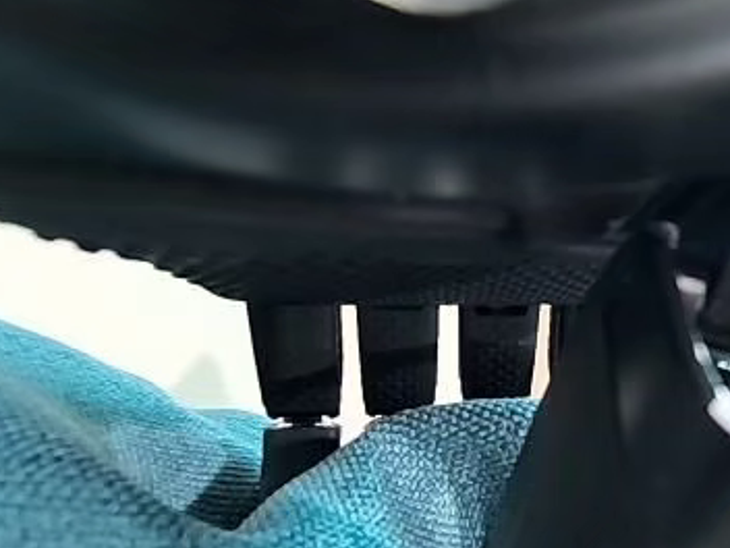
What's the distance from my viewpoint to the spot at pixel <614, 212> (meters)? 0.063m.
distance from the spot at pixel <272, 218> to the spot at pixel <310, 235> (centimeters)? 0.4cm.
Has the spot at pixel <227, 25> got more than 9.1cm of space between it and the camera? No.
